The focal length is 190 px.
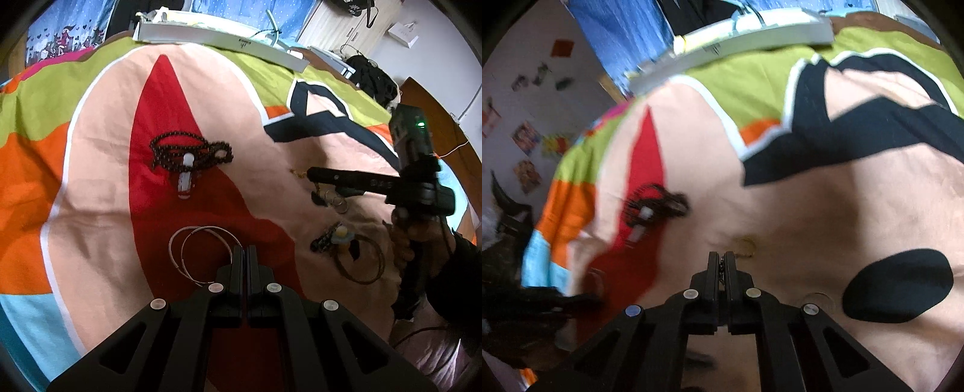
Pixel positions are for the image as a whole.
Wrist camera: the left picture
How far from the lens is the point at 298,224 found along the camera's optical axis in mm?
179

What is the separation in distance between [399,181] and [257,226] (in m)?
0.138

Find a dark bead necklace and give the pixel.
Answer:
(168,150)

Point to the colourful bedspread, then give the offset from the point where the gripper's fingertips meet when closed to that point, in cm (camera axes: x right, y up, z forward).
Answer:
[99,169], offset (-14.5, 6.9, 1.5)

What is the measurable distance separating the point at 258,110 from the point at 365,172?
0.599 feet

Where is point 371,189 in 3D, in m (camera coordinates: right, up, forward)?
(0.122, 0.013, 0.144)

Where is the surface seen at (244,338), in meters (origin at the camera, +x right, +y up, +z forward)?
(0.001, -0.089, 0.099)

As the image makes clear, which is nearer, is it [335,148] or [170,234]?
[170,234]

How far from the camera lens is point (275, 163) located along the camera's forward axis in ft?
0.799

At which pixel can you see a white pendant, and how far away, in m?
(186, 178), 0.186 m

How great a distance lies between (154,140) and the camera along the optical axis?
0.184 m

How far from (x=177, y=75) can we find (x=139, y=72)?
55mm

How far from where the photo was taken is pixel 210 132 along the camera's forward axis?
0.742 feet

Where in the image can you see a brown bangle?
(361, 265)

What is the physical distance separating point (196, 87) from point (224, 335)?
0.918ft

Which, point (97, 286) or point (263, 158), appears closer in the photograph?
point (97, 286)

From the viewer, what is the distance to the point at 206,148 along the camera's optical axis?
0.216 meters

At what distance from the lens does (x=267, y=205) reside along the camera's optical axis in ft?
0.655

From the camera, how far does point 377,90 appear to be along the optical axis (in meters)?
0.688

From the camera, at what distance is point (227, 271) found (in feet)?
0.310

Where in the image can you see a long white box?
(220,39)

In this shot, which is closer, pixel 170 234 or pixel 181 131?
pixel 170 234
